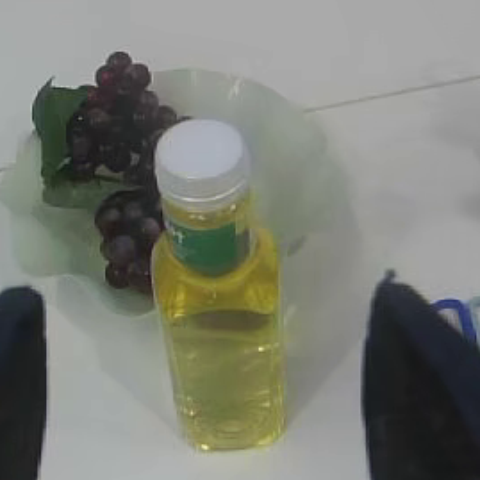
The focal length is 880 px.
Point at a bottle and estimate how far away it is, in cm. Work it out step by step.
Pixel: (213, 259)
Edge pixels: (154, 287), (279, 282)
Apparent size = sqrt((279 - 154)**2 + (287 - 282)**2) = 125 px
Physical size ~ 5.8 cm
Distance = focal length * physical size / apparent size = 880 * 5.8 / 125 = 40.8 cm
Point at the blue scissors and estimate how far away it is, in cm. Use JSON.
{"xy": [466, 311], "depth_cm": 53.1}
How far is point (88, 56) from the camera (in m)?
0.761
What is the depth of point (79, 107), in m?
0.572
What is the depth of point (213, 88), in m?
0.636
